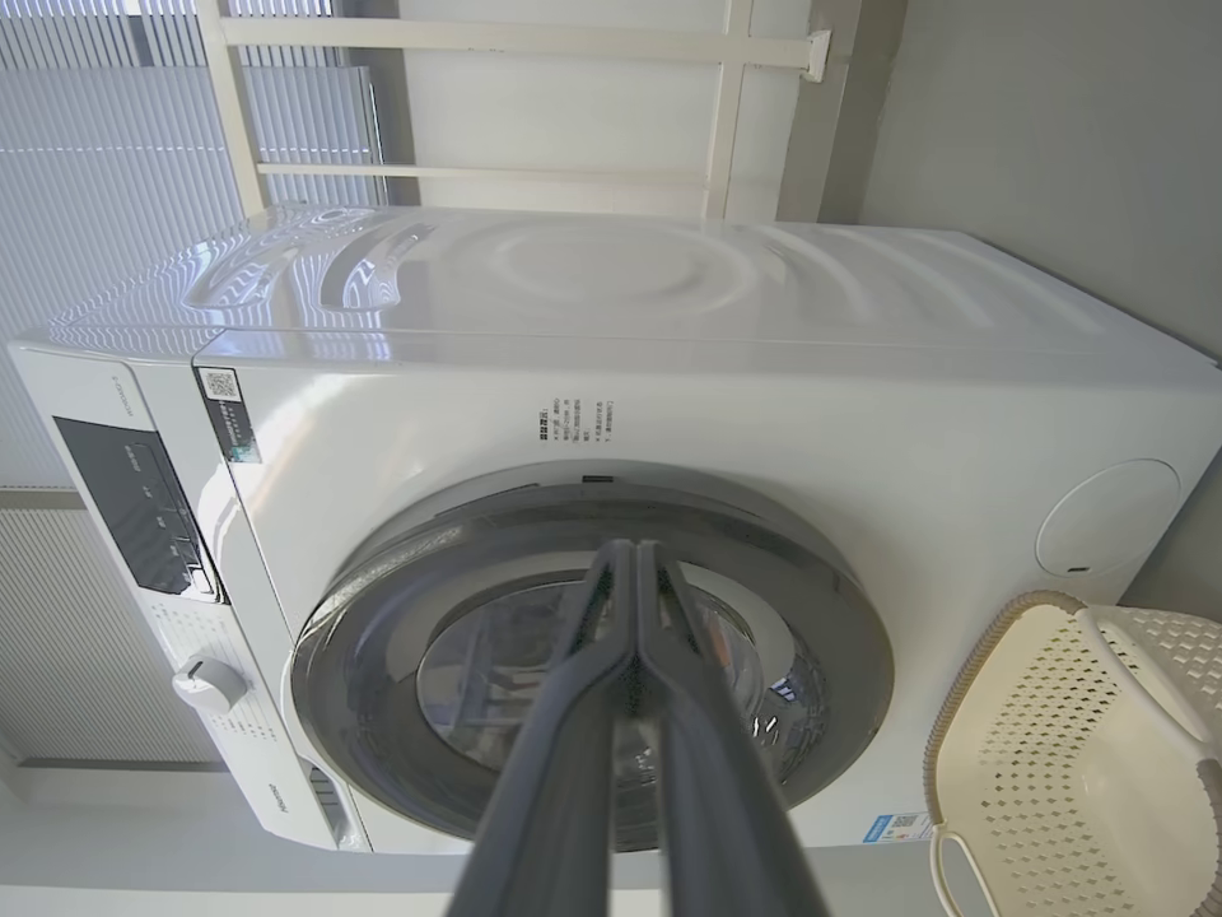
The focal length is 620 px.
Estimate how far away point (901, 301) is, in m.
0.46
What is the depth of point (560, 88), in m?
0.97
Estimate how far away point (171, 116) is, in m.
0.94
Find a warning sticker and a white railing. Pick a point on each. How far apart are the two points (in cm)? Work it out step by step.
Warning sticker: pixel (574, 418), depth ≈ 37.4 cm
White railing: pixel (727, 49), depth ≈ 91.4 cm
Offset in the image plane ≈ 61.3 cm
Depth offset = 91.4 - 37.4 = 54.0 cm
Distance = sqrt(offset in the image plane^2 + depth offset^2) = sqrt(61.3^2 + 54.0^2) = 81.7 cm
